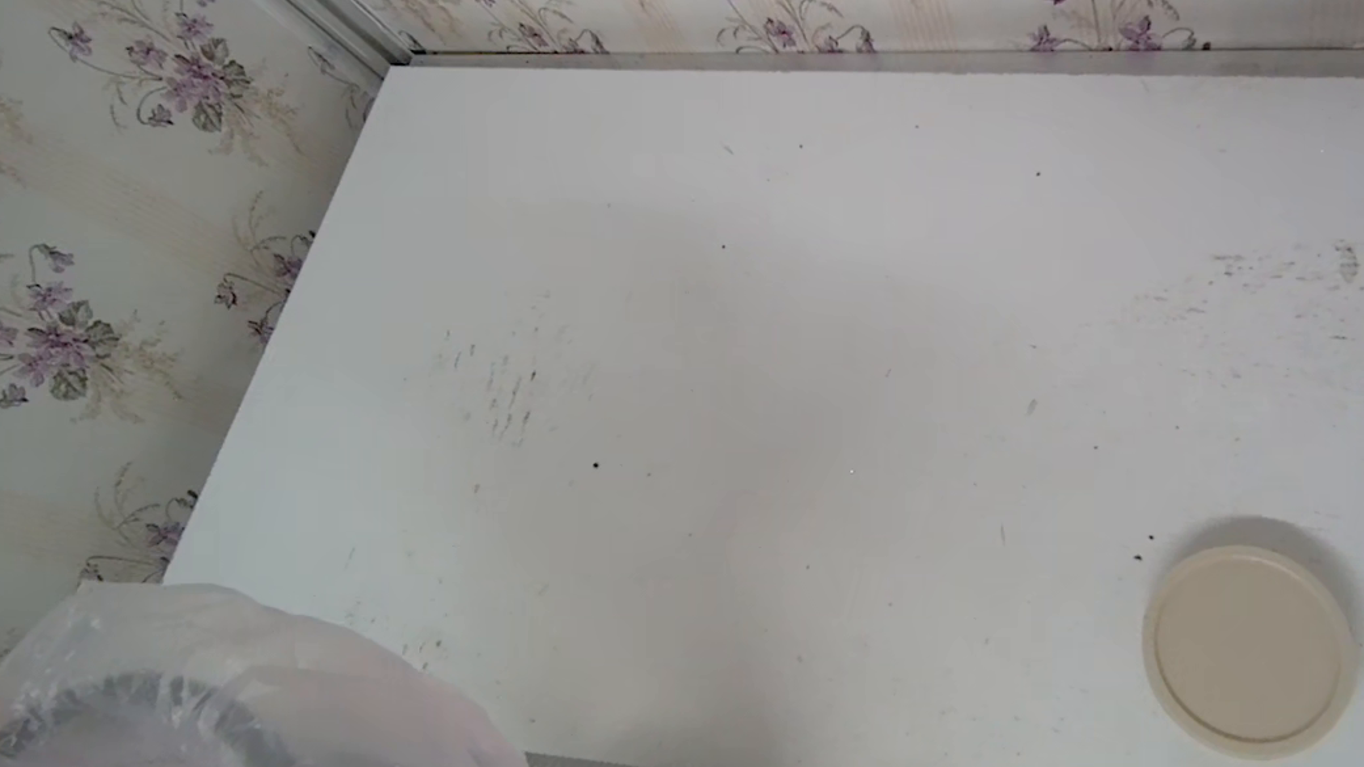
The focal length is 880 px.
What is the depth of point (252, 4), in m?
0.718
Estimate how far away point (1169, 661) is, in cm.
38.3
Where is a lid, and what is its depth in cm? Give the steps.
Pixel: (1250, 649)
Endpoints: (1201, 738), (1298, 564)
Apparent span = √((1298 − 1201)² + (738 − 564)²) = 199 px
True span ≈ 8.0 cm
Depth = focal length × true span ÷ apparent span = 880 × 8.0 ÷ 199 = 35.4 cm
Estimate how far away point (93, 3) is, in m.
0.625
